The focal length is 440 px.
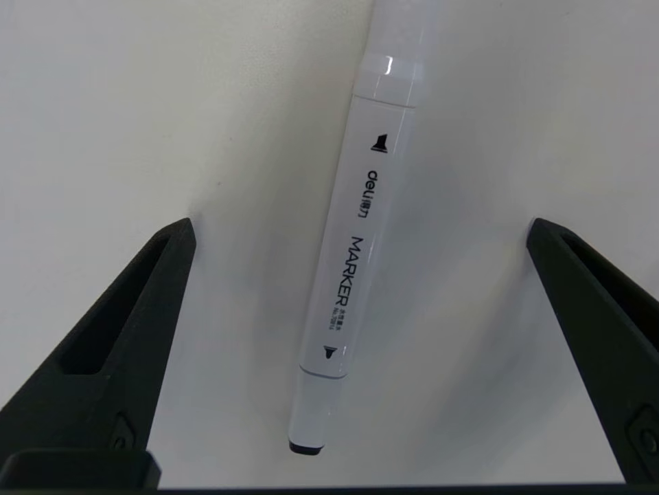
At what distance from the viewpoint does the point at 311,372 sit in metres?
0.133

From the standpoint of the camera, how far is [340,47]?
0.109 meters

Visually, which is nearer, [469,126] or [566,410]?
[469,126]

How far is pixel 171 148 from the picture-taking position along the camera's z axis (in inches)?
4.82

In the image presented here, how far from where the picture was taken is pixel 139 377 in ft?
0.271

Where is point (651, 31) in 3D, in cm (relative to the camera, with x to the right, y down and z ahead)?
(7.5, -5.0, 10.2)

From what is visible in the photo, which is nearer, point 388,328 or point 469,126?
point 469,126

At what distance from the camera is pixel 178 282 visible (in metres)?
0.108

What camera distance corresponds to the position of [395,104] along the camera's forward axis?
10.2 cm

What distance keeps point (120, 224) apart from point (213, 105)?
4.7cm

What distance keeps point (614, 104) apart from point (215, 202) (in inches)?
4.22

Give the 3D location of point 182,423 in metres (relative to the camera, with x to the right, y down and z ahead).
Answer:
(-0.054, 0.065, 0.163)

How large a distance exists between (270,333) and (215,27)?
0.089 metres

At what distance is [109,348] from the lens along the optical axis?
8.3 centimetres

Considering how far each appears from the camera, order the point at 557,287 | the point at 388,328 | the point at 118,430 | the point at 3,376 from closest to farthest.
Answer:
the point at 118,430 → the point at 557,287 → the point at 388,328 → the point at 3,376

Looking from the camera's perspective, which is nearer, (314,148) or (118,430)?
(118,430)

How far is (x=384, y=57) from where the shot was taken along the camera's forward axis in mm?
103

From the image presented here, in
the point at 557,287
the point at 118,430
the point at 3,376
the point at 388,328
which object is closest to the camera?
the point at 118,430

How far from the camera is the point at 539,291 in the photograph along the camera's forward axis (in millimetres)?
130

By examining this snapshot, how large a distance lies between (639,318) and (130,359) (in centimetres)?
9.6

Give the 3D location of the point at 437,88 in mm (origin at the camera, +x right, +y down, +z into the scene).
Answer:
(27, -40, 111)

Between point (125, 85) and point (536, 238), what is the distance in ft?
0.383
